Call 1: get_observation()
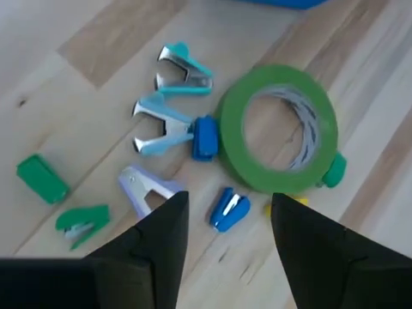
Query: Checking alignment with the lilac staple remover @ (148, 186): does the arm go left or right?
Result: Left
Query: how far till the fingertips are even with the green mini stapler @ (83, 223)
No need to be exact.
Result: 9 cm
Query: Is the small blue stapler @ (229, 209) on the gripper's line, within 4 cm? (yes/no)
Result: No
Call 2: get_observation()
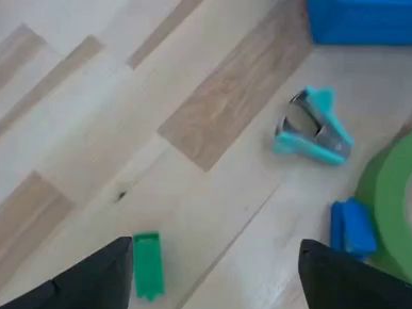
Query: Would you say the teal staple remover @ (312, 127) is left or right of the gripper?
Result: Right
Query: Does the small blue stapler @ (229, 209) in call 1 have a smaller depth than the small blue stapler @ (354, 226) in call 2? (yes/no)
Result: No
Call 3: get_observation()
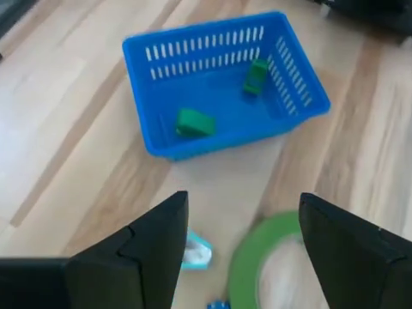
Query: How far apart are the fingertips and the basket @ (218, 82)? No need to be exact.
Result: 21 cm
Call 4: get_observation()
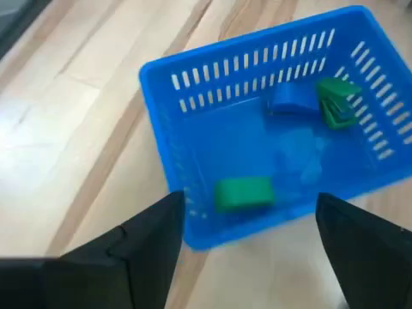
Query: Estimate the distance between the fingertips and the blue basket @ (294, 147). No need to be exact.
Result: 11 cm
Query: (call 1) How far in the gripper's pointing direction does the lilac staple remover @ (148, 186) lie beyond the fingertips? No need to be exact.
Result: 11 cm
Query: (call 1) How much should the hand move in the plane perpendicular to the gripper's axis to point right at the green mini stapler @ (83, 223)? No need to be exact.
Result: Left: 10 cm / down: 7 cm
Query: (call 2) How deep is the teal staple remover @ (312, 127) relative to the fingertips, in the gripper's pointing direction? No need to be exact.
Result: 14 cm
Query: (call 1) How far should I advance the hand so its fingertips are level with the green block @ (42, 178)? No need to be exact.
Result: 9 cm
